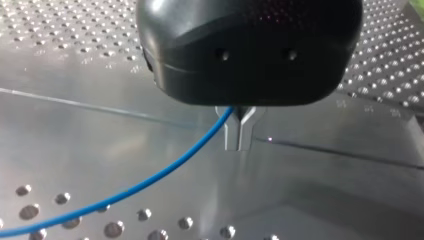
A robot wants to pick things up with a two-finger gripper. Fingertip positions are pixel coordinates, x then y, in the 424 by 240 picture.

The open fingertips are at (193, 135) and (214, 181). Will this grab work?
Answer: Yes

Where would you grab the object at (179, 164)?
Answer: [[178, 138], [217, 183]]

